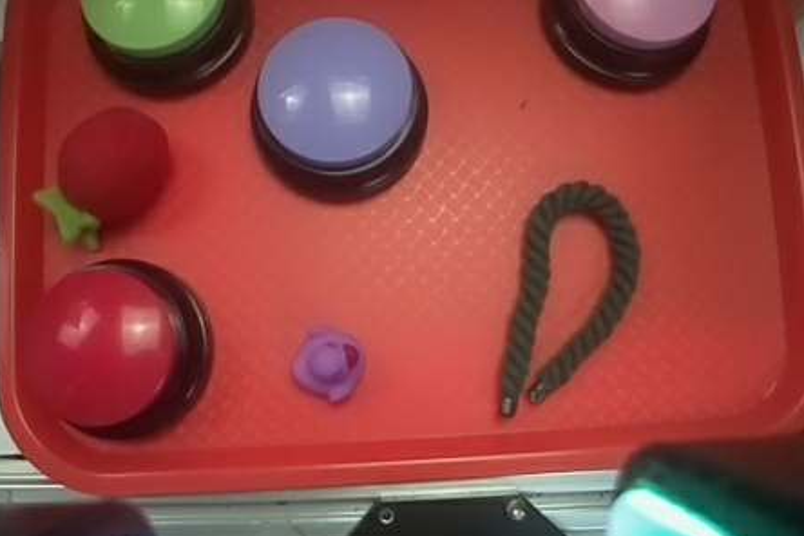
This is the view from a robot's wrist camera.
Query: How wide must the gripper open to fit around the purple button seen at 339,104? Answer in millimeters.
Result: approx. 75 mm
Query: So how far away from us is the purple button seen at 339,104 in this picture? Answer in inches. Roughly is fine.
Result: approx. 10 in
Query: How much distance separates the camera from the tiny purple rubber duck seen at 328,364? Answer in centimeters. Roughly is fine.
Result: approx. 27 cm
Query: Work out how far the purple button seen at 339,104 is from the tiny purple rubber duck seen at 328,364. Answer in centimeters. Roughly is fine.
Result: approx. 12 cm
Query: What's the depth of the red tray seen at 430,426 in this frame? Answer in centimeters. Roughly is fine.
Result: approx. 29 cm
